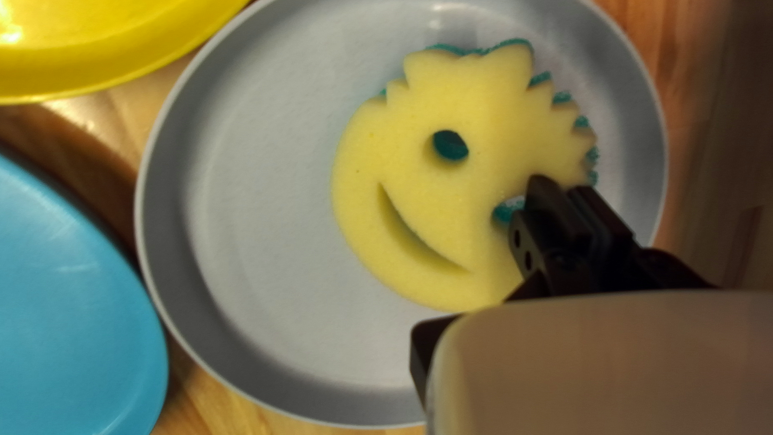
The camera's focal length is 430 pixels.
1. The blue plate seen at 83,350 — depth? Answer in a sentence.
The blue plate seen at 83,350 lies at roughly 219 millimetres from the camera.
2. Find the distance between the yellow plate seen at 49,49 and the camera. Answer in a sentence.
In camera coordinates, the yellow plate seen at 49,49 has a depth of 158 millimetres.
